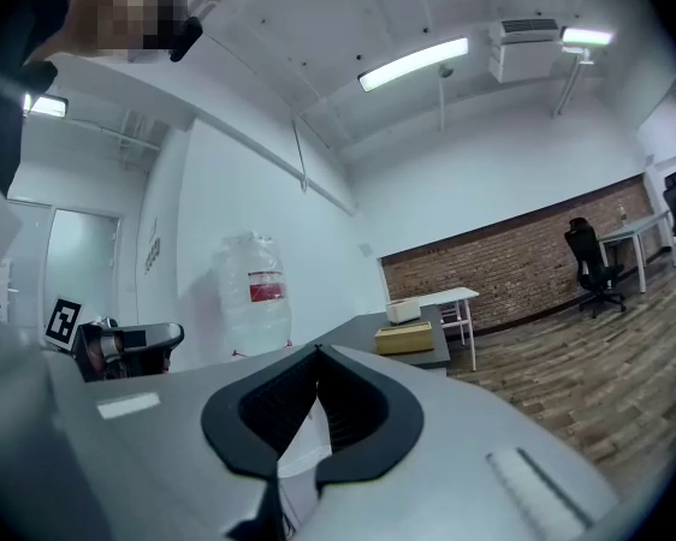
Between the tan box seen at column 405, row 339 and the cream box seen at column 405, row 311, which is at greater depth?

the cream box

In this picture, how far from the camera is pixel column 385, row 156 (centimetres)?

roughly 255.3 centimetres

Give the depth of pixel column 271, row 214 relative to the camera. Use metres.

roughly 1.081 metres

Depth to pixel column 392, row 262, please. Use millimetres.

roughly 2665 millimetres

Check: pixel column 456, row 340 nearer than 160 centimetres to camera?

no

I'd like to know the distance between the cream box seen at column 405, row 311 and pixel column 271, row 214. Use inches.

roughly 42.1 inches

